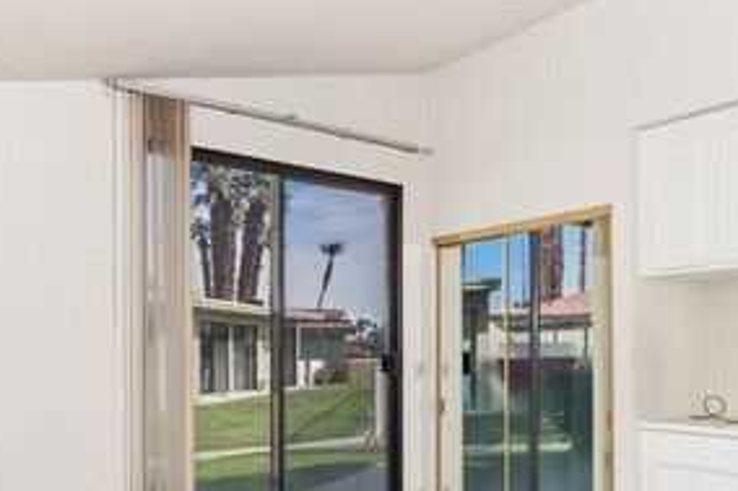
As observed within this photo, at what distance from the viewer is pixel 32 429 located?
374 cm

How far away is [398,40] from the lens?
447 centimetres

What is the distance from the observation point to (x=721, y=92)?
3.74 m

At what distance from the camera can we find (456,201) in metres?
5.25

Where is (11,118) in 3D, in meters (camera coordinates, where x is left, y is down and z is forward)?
(1.67, -0.58, 3.86)

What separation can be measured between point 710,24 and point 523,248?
1.56 meters

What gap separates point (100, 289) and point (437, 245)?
2.28 m

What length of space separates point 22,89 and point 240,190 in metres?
1.26

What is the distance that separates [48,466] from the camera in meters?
3.76

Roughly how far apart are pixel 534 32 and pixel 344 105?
1217 mm

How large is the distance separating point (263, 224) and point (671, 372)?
242cm

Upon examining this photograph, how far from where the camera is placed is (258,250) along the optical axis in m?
4.72

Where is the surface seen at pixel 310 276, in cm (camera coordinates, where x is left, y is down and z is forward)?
(36, 21, 493)

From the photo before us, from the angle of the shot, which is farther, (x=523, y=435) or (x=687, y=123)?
(x=523, y=435)

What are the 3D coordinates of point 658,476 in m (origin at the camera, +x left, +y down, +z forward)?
(-1.45, 1.16, 3.87)

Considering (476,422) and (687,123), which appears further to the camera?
(476,422)

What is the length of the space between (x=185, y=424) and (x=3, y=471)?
88cm

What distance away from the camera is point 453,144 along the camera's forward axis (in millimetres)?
5317

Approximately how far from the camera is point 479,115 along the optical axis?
16.8 feet

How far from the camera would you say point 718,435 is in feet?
11.9

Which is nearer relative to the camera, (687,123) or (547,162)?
(687,123)
